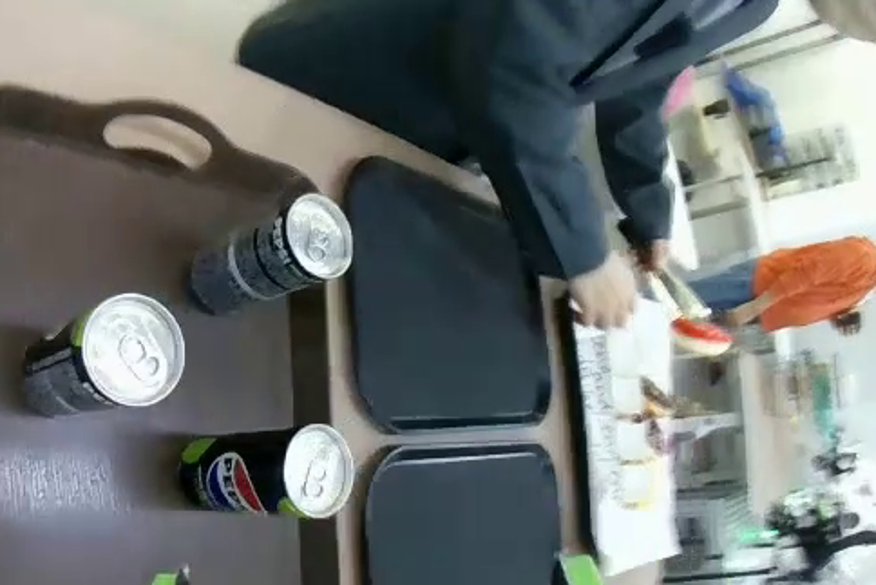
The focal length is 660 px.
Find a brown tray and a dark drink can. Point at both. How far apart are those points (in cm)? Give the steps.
Brown tray: pixel (67, 511), depth ≈ 37.0 cm
Dark drink can: pixel (301, 249), depth ≈ 37.2 cm
Offset in the image plane ≈ 21.2 cm
Depth offset = 37.2 - 37.0 = 0.2 cm
Total distance = √(offset in the image plane² + depth offset²) = √(21.2² + 0.2²) = 21.2 cm
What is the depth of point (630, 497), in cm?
83.8
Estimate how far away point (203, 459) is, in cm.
40.1
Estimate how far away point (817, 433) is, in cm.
240.4
